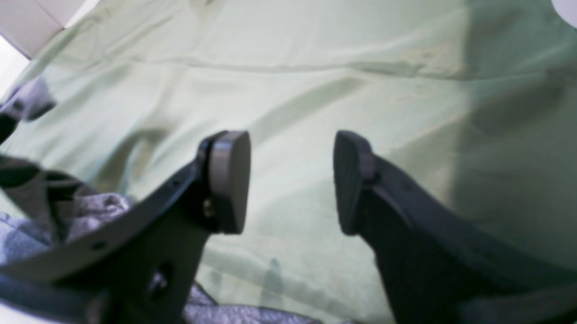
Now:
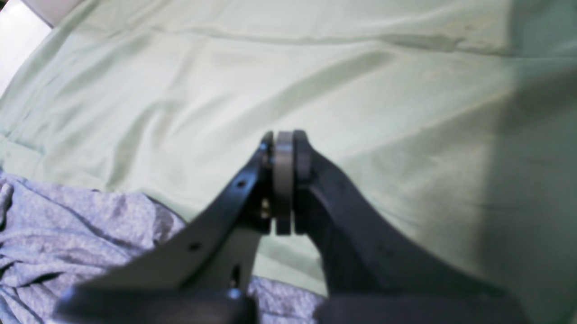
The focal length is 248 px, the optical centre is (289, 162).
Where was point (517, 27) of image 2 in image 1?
[470, 53]
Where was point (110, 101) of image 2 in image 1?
[90, 132]
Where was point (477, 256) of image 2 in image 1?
hidden
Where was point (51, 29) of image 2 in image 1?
[29, 61]
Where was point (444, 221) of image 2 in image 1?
hidden
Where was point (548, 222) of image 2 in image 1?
[508, 232]
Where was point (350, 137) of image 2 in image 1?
[327, 161]
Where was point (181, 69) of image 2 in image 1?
[162, 98]
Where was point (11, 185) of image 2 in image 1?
out of view
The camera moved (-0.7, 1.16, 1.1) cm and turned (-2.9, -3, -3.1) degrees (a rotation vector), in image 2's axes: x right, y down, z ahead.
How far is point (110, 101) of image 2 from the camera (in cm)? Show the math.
Match in image 1: (90, 132)
Lens distortion: small
Without the rotation = (90, 132) rotated by (2.9, 3, 3.1) degrees = (111, 111)
Shift in y = 111 - 101 = 10 px
Pixels from centre = 111 - 162 = -51 px
Depth = (focal length * move down - pixels from centre * move ahead) / shift = (248 * 1.16 - (-51) * 1.1) / 10 = (287.68 - (-56.1)) / 10 = 343.78 / 10 = 34.4 cm
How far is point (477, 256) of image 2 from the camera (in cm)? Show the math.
Match in image 1: hidden, so can't triangulate
Estimated depth ≈ 17.2 cm
